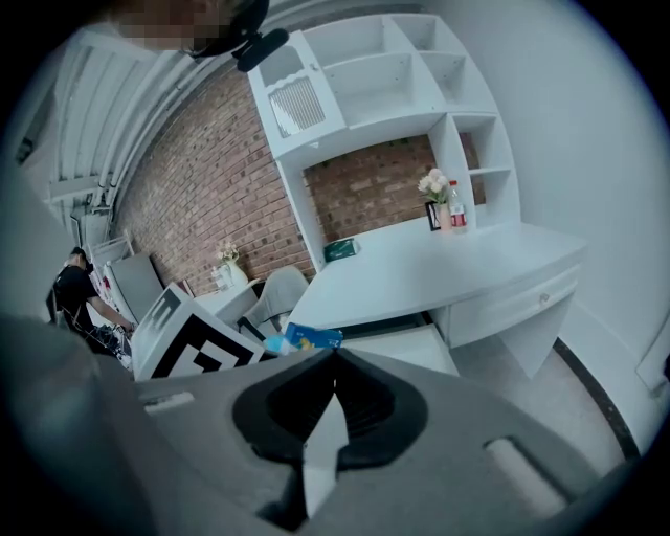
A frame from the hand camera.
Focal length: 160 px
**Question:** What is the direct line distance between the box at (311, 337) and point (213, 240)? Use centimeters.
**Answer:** About 132.6 cm.

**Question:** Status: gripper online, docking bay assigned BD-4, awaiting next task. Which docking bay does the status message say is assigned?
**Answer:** BD-4

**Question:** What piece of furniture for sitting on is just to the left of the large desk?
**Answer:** A chair

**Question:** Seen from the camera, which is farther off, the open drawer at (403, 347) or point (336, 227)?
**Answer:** Point (336, 227).

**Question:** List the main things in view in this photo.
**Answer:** Desk, shelves, chair, flowers, bottle, boxes, person

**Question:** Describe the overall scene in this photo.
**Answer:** A wide-angle view shows a room with white furniture against a brick-patterned wall. A few items, including flowers, rest on the surfaces, and a person in dark clothes is at the far left. Part of the gripper fills the bottom of the view.

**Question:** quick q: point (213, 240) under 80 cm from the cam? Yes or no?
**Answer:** No.

